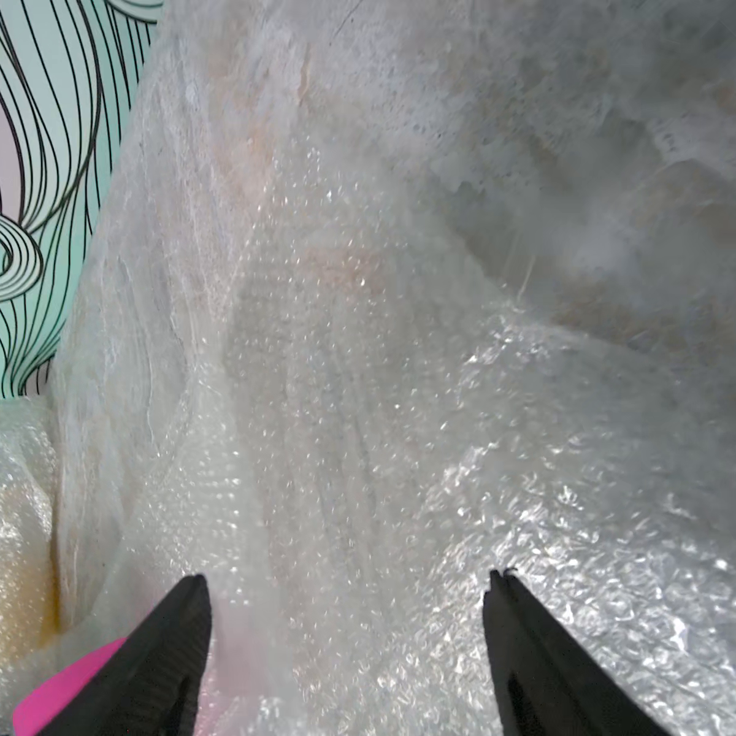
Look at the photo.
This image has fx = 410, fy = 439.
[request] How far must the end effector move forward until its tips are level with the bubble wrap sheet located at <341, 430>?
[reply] 0.103 meters
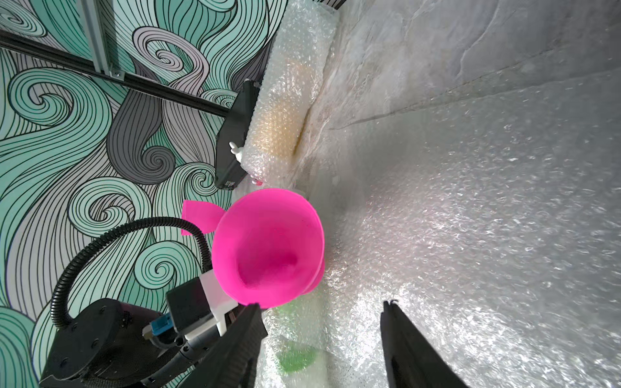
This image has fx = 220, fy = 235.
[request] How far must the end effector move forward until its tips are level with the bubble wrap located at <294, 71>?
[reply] 0.376 meters
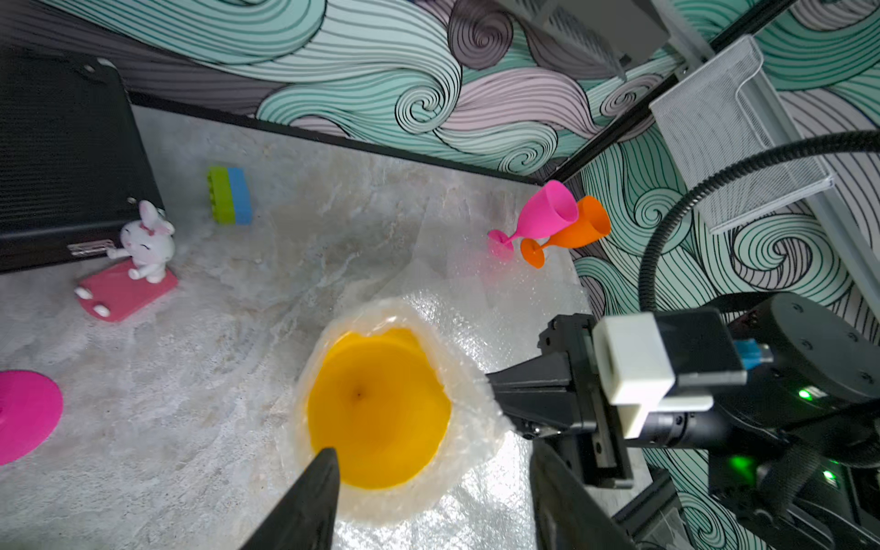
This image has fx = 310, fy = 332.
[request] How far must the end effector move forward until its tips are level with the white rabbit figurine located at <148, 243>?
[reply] 0.220 meters
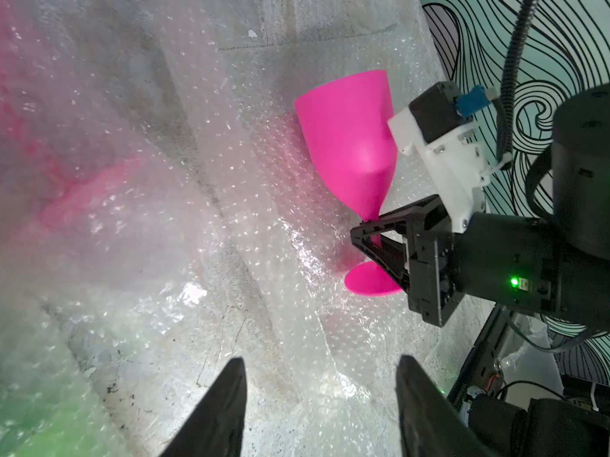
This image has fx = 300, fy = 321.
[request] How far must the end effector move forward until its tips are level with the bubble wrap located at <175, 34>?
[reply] 0.195 meters
